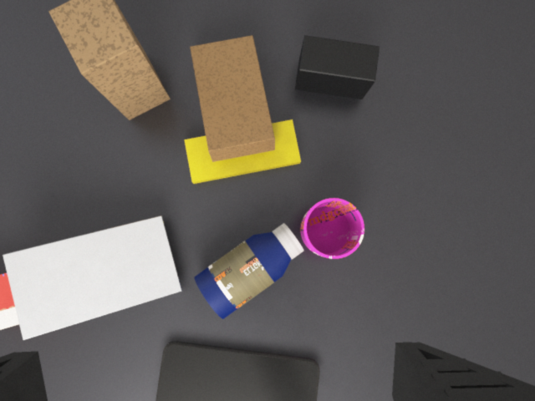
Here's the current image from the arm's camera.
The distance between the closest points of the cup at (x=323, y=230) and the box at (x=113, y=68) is 16.6 cm.
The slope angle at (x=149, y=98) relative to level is 90°.
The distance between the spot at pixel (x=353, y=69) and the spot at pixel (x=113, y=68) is 19.4 cm.
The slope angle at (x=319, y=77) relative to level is 89°.
